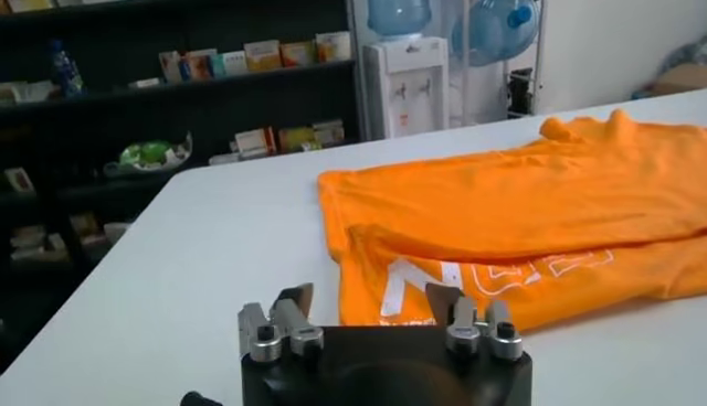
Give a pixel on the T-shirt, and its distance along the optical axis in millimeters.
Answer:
[519, 211], 369 millimeters

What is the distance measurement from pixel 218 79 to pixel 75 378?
4.923ft

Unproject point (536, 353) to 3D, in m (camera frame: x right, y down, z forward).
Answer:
(0.110, 0.090, 0.220)

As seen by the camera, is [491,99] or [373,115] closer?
[373,115]

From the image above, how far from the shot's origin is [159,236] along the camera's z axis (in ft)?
1.361

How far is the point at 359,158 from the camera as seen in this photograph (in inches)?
22.12

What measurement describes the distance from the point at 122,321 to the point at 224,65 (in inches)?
61.51

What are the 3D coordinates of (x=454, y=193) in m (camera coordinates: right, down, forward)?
(0.112, -0.015, 0.417)

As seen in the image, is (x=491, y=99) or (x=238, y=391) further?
(x=491, y=99)

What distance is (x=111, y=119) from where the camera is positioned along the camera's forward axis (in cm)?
171.9

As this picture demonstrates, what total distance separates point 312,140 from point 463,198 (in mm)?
1470

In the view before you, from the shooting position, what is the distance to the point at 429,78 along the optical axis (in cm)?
152.6

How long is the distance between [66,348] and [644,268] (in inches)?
17.30

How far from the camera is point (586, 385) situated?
0.198 meters

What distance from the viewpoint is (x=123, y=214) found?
6.298 ft

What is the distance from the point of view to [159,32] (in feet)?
5.235

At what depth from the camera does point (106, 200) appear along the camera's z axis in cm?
188.2

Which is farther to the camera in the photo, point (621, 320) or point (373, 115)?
point (373, 115)
